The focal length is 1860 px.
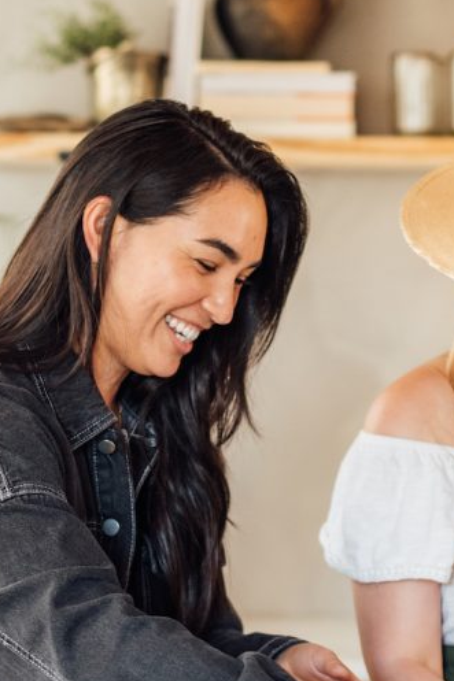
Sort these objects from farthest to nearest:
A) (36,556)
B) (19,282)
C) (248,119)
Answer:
(248,119) → (19,282) → (36,556)

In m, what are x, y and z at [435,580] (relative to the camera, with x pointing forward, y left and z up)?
(2.19, -0.25, -0.28)

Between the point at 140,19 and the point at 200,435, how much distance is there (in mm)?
1829

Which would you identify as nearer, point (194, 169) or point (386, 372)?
point (194, 169)

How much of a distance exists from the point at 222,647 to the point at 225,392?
30 cm

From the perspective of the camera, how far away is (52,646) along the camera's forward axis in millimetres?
1595

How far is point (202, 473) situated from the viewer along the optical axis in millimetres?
2176

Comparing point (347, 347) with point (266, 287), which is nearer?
point (266, 287)

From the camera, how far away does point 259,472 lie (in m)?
3.88

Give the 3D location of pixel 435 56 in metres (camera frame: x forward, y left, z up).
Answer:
(3.68, -0.41, 0.56)

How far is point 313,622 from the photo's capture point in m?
3.77

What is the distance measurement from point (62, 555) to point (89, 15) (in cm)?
233

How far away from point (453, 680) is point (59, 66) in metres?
1.98

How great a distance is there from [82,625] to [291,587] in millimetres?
2321

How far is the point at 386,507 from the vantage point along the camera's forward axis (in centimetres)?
221

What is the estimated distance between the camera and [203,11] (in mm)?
3689

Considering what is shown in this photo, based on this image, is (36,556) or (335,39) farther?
(335,39)

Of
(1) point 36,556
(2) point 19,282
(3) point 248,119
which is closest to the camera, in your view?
(1) point 36,556

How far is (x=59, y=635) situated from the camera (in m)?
1.59

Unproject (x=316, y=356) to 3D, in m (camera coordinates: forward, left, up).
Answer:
(3.89, -0.19, -0.03)

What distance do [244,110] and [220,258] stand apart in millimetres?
1646

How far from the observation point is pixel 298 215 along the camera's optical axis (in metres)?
2.18

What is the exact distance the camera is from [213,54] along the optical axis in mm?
3786
